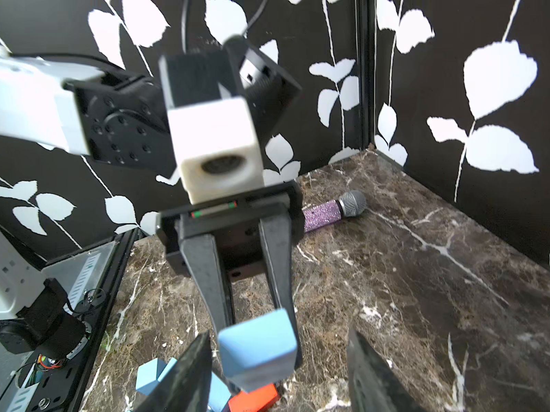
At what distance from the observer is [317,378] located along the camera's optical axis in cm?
29.3

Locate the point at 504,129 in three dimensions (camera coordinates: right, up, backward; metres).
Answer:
(0.343, 0.106, -0.350)

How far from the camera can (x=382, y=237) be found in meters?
0.428

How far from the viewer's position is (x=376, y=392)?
6.1cm

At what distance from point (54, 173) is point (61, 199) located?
69 millimetres

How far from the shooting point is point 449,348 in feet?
0.924

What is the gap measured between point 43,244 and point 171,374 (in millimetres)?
860

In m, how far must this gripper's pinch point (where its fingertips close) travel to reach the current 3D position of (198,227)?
0.080

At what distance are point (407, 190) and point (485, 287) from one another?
0.226 meters

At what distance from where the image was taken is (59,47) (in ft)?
1.491

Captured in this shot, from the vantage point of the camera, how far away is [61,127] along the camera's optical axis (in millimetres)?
179

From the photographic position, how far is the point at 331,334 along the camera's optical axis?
0.328 metres

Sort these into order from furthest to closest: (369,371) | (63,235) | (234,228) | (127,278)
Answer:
1. (63,235)
2. (127,278)
3. (234,228)
4. (369,371)

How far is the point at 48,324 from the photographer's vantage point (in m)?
0.366

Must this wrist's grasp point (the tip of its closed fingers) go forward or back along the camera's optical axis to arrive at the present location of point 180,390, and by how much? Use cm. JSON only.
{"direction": "back", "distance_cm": 3.2}

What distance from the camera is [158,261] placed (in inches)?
21.38

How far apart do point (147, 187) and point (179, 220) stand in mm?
563

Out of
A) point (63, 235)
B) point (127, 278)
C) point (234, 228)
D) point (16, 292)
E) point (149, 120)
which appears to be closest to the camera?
point (234, 228)

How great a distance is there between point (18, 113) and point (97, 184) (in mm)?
504

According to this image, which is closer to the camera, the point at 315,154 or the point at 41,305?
the point at 41,305

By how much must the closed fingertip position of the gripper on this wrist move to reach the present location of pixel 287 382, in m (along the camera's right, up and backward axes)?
(0.016, -0.164, -0.205)

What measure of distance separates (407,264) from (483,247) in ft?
0.382

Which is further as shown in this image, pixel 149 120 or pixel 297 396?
pixel 297 396

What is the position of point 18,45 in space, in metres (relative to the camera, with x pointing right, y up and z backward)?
(-0.484, 0.283, -0.441)

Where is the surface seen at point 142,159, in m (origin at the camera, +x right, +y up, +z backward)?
(-0.111, 0.036, -0.194)

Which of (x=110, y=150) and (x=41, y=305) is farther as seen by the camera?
(x=41, y=305)

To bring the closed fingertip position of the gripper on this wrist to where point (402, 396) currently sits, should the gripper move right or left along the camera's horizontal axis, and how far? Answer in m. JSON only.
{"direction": "right", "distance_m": 0.032}
